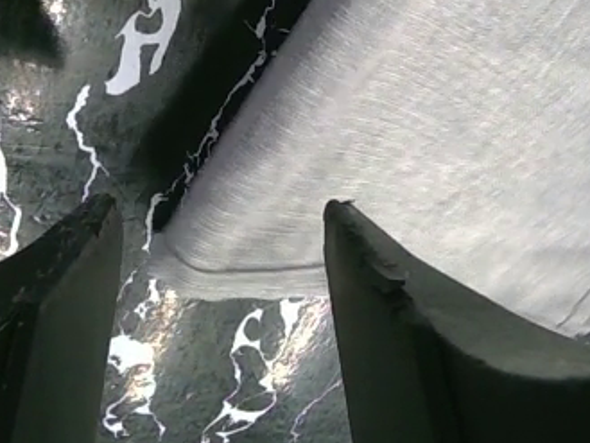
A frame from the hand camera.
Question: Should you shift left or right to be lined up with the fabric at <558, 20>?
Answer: Right.

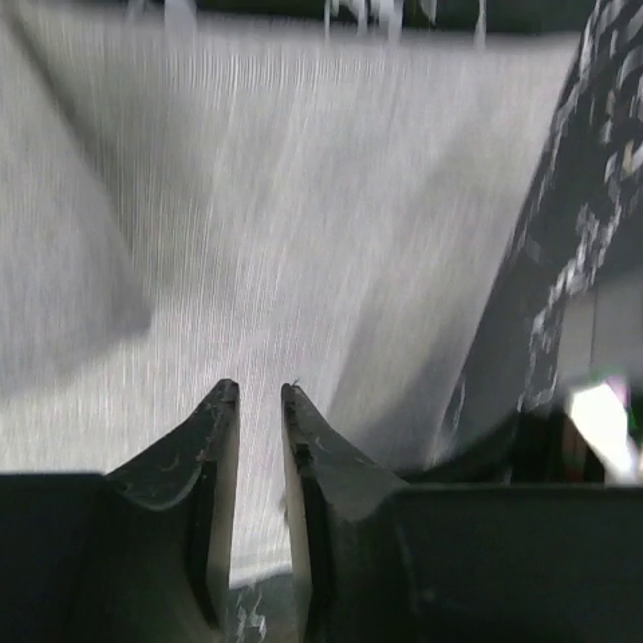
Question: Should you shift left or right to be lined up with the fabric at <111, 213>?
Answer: Left.

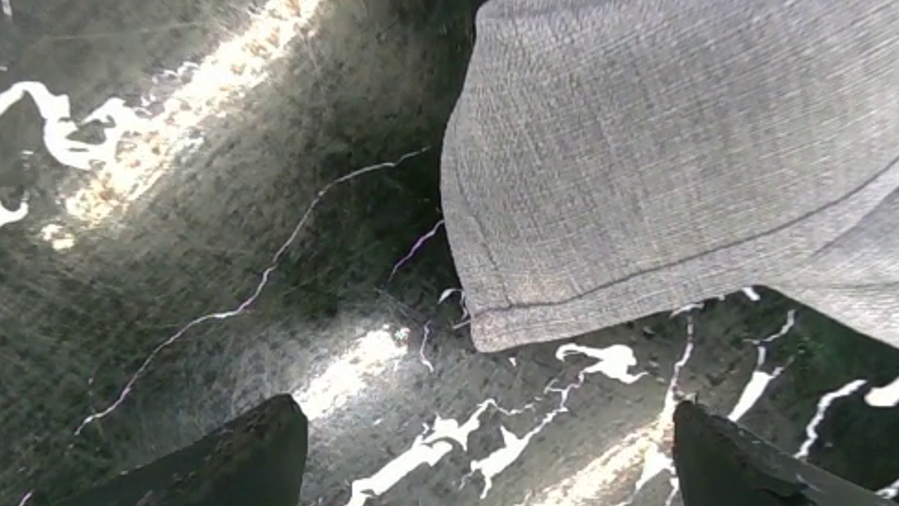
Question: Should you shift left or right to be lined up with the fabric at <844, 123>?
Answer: Right.

